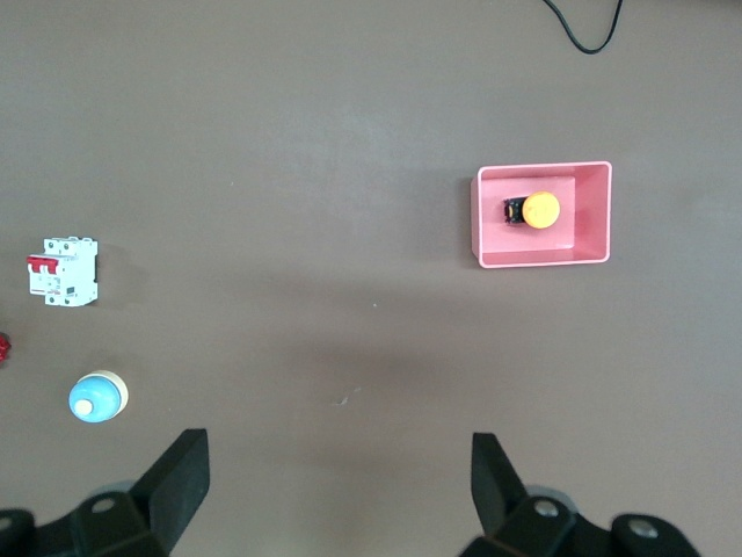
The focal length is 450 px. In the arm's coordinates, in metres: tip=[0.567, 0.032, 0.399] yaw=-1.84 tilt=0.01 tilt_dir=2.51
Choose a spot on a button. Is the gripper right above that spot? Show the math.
Button: pixel (540, 211)
Where the gripper would land: (362, 288)
Offset right in the picture ≈ 0.190 m
Offset up in the picture ≈ 0.092 m
Picture right, in the arm's axes = (cos(yaw), sin(yaw)) = (cos(-1.84), sin(-1.84)) = (-0.266, -0.964)
Picture up, in the arm's axes = (-sin(yaw), cos(yaw)) = (0.964, -0.266)
Move = offset right × picture right + offset up × picture up = 0.190 × (-0.266, -0.964) + 0.092 × (0.964, -0.266) = (0.038, -0.208) m
New position = tip + move = (0.567, 0.032) + (0.038, -0.208) = (0.605, -0.176) m
Distance to move = √(0.038² + (-0.208)²) = 0.211 m
Lined up (within 0.02 m)? 0.211 ≥ 0.02, so no
